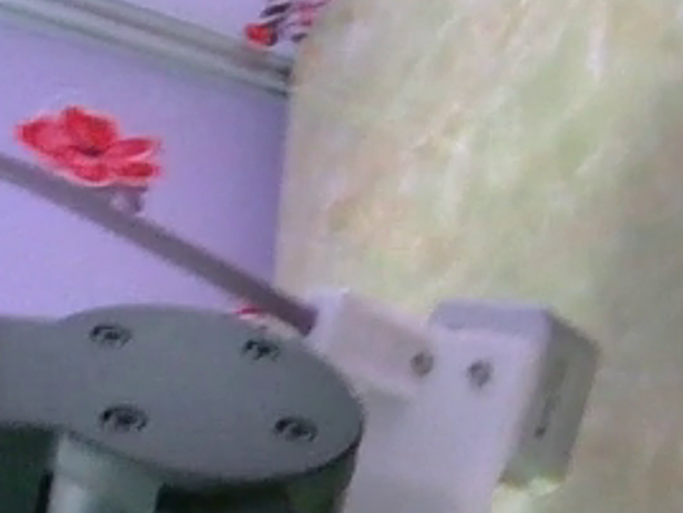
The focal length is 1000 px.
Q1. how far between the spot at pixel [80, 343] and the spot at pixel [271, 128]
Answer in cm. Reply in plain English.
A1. 76.5cm or so.

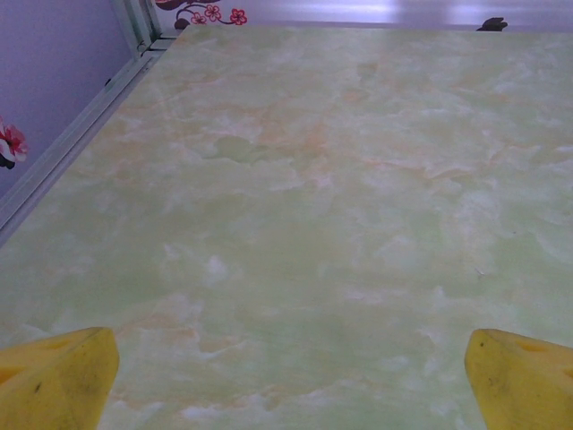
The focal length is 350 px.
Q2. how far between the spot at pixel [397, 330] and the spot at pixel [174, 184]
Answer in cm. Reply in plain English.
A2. 16.3cm or so.

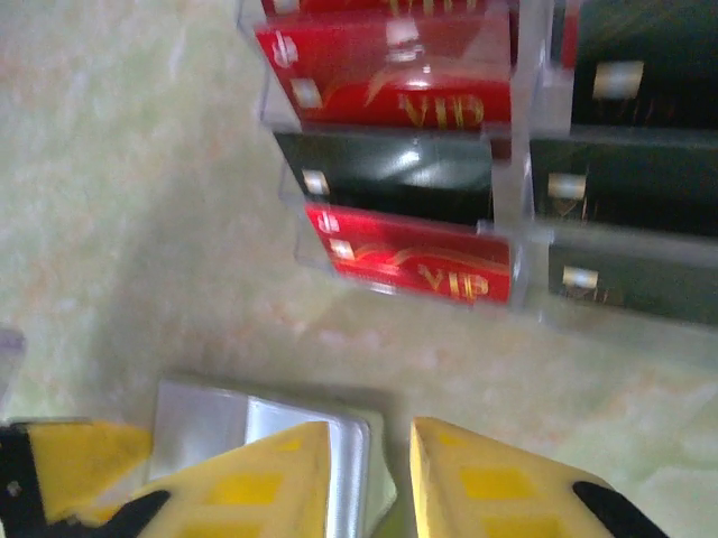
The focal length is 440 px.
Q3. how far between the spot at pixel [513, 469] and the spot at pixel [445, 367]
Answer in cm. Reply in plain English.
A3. 13.1cm or so.

